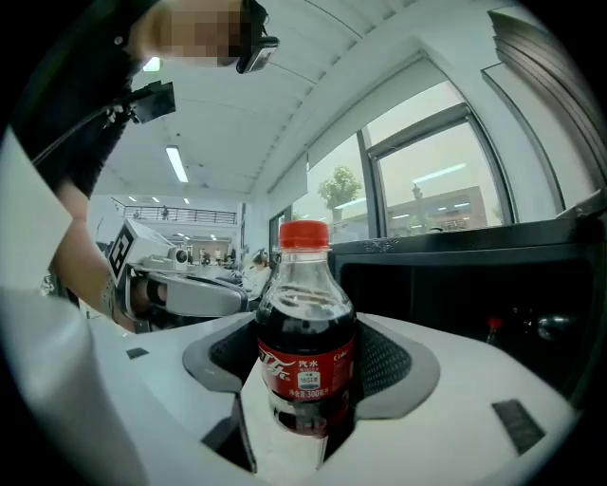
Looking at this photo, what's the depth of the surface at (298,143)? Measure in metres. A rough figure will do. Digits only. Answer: 1.8
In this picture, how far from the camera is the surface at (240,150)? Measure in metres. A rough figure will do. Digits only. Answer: 2.2
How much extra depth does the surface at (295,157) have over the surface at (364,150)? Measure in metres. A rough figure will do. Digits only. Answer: 1.0
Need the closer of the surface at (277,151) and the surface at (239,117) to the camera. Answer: surface at (239,117)
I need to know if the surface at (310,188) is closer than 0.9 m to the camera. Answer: No
